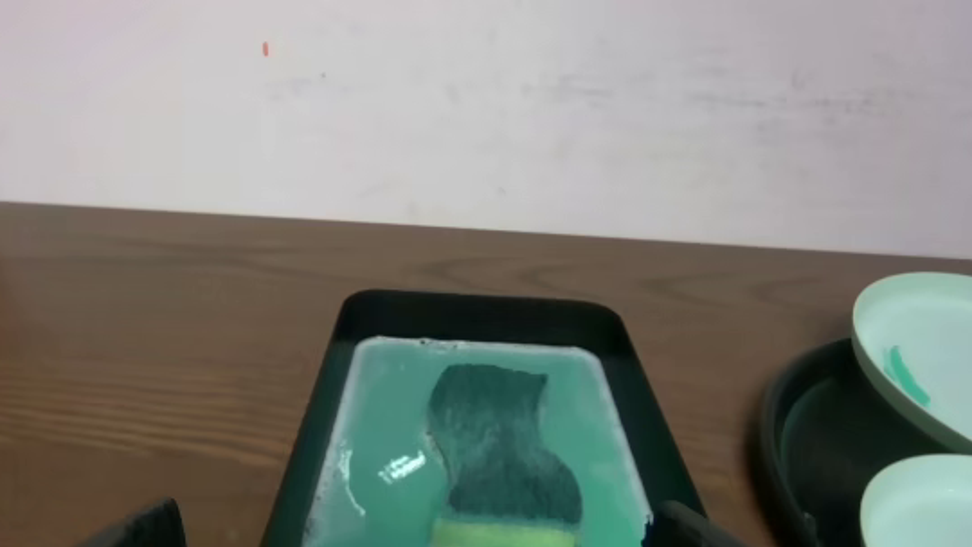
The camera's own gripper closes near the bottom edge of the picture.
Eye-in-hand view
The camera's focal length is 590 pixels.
[INFO] the sponge at (x=510, y=513) depth estimate (cm): 29.1
[INFO] the sponge at (x=510, y=513) horizontal offset from tool tip (cm; count left as positive): -4.7
[INFO] end effector tip to the white plate at (x=926, y=495) distance (cm): 33.3
